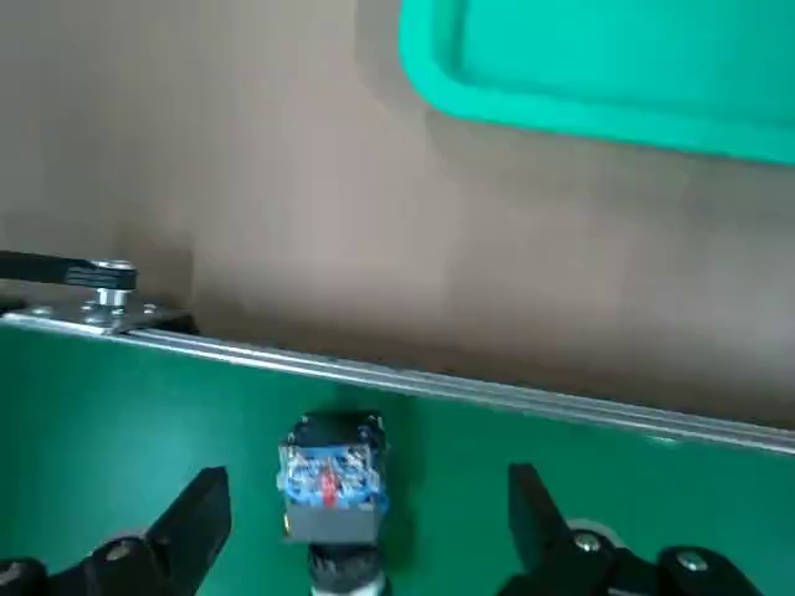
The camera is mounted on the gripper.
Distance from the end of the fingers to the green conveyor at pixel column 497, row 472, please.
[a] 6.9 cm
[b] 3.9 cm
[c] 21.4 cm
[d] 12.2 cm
a
